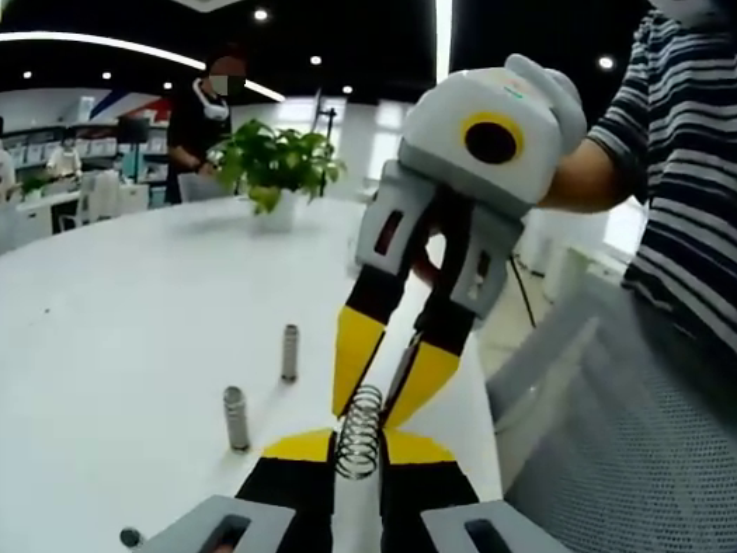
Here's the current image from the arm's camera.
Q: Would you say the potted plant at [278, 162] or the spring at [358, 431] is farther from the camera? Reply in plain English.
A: As for the potted plant at [278, 162] and the spring at [358, 431], the farther away is the potted plant.
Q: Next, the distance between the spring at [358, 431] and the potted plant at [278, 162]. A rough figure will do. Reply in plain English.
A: The potted plant at [278, 162] lies at a distance from the spring at [358, 431] of about 775 mm.
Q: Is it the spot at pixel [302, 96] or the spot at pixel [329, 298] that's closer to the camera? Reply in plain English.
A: Between the spot at pixel [302, 96] and the spot at pixel [329, 298], the one more in the foreground is the spot at pixel [329, 298].
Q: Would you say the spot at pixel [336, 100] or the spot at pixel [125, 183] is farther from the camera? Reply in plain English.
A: In this photo, of the spot at pixel [336, 100] and the spot at pixel [125, 183], the more distant one is the spot at pixel [336, 100].
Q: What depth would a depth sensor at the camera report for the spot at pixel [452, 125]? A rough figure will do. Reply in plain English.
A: The camera sees the spot at pixel [452, 125] at a depth of 112 mm.
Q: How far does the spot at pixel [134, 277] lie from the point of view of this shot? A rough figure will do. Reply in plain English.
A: The spot at pixel [134, 277] has a depth from the camera of 401 mm.
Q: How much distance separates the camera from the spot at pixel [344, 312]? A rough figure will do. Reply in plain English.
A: The spot at pixel [344, 312] has a depth from the camera of 128 mm.
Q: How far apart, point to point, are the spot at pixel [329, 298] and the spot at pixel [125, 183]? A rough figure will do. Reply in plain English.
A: The 3D distance between the spot at pixel [329, 298] and the spot at pixel [125, 183] comes to 2836 mm.
